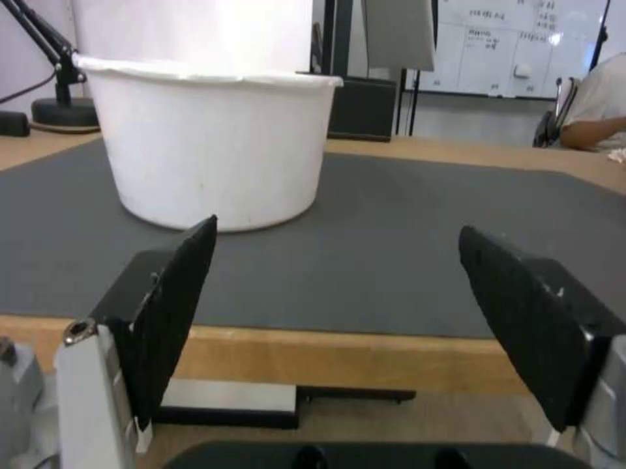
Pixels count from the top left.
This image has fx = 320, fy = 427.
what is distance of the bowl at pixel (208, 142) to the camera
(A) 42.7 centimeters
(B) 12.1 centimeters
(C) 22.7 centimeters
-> C
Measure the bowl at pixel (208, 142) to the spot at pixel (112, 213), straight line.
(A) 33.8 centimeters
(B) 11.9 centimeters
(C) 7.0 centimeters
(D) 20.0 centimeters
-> B
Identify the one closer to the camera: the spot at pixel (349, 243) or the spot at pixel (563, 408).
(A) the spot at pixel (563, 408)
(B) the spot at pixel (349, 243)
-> A
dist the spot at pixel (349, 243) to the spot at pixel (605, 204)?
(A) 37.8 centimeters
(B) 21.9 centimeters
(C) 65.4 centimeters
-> A
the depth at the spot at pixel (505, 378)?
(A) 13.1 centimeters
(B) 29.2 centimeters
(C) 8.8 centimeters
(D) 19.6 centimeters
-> D
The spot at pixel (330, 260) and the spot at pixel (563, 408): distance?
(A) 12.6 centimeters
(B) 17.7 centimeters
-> B
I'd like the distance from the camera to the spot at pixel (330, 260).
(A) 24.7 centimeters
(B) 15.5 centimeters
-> A
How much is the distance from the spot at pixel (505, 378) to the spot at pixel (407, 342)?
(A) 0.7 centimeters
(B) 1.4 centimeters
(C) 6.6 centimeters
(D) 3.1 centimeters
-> C
